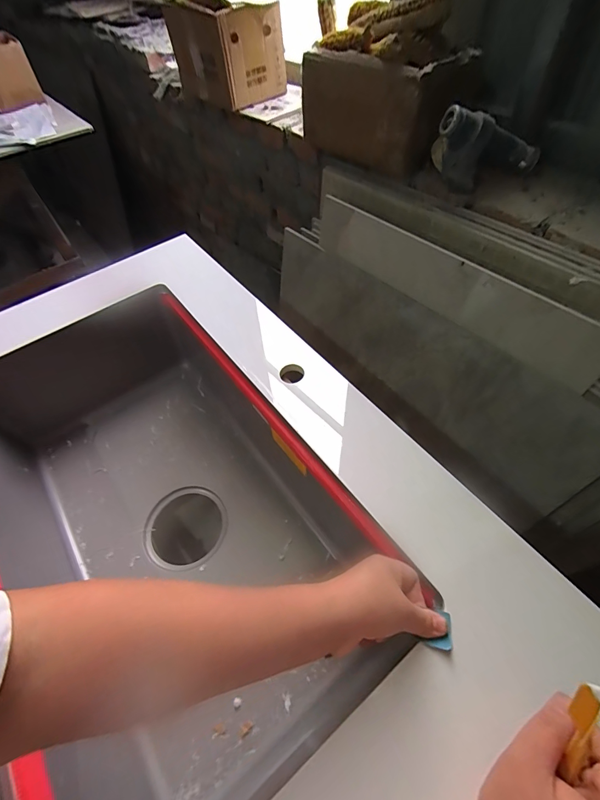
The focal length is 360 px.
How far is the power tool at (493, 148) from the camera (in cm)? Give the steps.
Edge pixels: (445, 111), (531, 170)
True size parallel to the image plane ≈ 17.9 cm
Apparent size = √((531 − 445)² + (170 − 111)²) = 104 px
Distance = focal length × true size / apparent size = 360 × 17.9 / 104 = 62.0 cm
